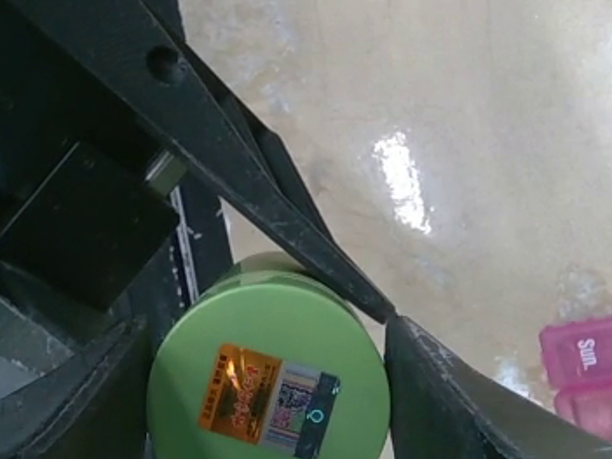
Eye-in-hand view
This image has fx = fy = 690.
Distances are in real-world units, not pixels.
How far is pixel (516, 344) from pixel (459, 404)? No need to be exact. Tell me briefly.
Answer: The distance separating pixel (516, 344) and pixel (459, 404) is roughly 10 inches.
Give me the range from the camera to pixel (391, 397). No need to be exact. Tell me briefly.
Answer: Pixel (391, 397) sits 6 inches from the camera.
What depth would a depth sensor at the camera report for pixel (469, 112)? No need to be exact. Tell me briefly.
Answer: The distance from the camera to pixel (469, 112) is 15 inches.
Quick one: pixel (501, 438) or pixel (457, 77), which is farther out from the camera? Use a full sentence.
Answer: Of pixel (457, 77) and pixel (501, 438), the one sitting further away is pixel (457, 77).
